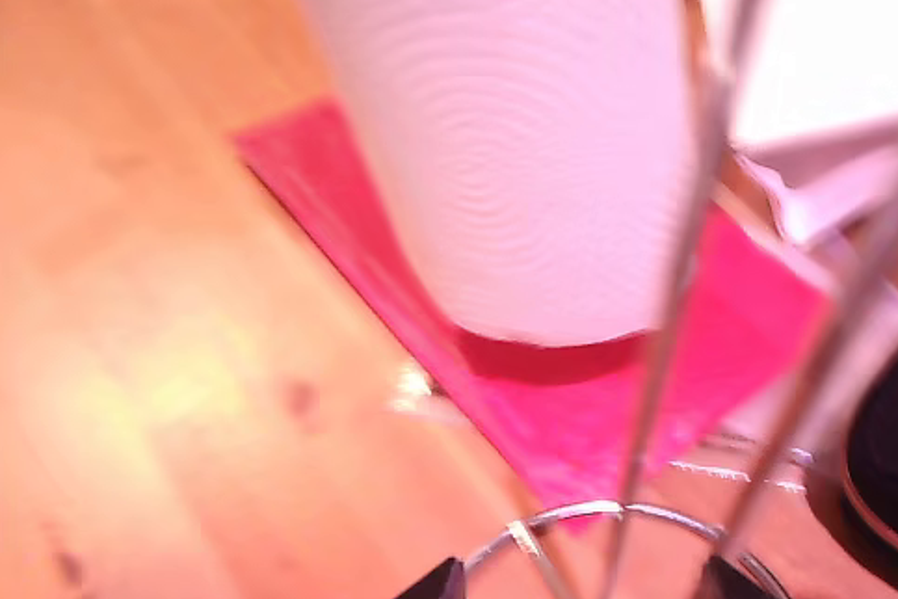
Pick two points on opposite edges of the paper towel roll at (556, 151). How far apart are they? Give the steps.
Real span ~ 10.1 cm
Edge pixels: (363, 151), (690, 151)
Span in the image = 690 - 363 = 327 px
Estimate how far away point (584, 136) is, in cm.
23.0
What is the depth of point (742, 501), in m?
0.317
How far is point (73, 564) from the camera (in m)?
0.295
